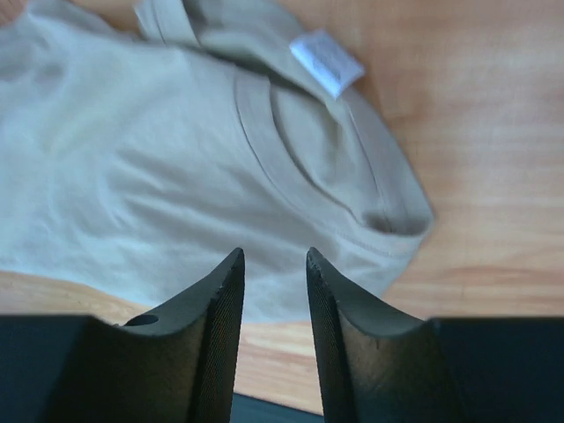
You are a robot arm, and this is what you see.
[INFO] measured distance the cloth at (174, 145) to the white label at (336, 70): 90mm
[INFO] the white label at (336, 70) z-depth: 160mm
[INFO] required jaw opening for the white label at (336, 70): 34mm
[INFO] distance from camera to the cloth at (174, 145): 181mm
